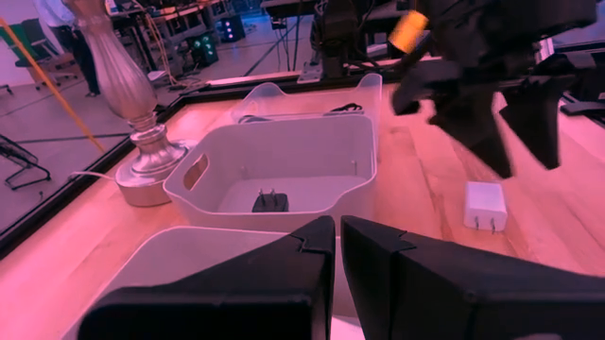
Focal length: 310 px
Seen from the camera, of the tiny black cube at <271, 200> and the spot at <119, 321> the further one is the tiny black cube at <271, 200>.
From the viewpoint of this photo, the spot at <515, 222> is 29.0 cm away.
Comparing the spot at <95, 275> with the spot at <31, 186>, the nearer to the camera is the spot at <95, 275>.
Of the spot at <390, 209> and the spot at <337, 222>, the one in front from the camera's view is the spot at <337, 222>.
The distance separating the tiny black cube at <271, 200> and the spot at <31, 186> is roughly 311.0 cm.
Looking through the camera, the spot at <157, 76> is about 425.6 cm away.
